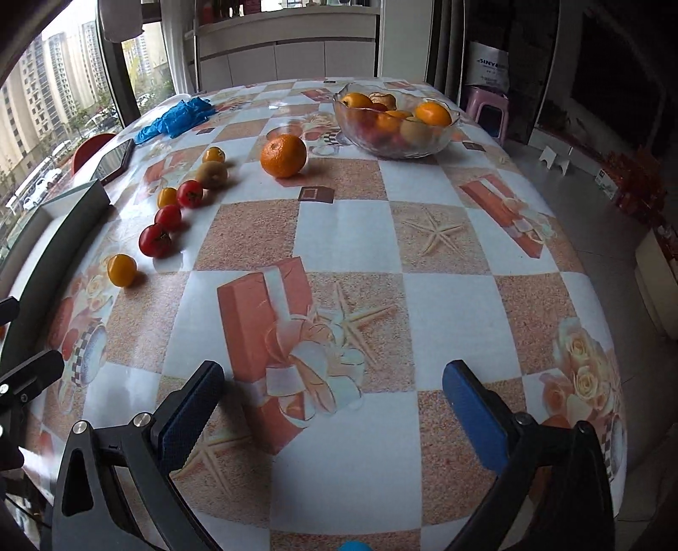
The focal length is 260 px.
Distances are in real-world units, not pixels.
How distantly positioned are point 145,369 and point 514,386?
0.197 metres

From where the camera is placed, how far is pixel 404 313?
0.131 meters

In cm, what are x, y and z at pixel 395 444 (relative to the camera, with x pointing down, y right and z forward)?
(6.6, 2.7, 9.5)

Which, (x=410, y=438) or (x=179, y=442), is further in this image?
(x=410, y=438)

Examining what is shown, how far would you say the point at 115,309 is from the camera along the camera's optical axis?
0.132 m

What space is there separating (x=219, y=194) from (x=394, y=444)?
21.1 centimetres

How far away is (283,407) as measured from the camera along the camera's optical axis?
0.346ft

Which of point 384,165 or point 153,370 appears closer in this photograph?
point 153,370

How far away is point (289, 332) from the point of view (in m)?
0.125

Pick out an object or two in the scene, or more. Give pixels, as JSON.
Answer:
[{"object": "glass bowl", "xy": [394, 140]}]

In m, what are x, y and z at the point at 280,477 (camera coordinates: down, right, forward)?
(0.079, -0.022, 0.088)

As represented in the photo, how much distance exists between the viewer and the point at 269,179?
0.199 meters

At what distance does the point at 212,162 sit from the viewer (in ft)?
0.600

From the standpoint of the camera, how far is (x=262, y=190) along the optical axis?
0.191m

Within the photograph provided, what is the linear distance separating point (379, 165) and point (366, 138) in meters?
0.027

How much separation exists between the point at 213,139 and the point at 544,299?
37.4 cm

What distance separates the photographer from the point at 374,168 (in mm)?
209

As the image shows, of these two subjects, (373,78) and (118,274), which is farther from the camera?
(373,78)
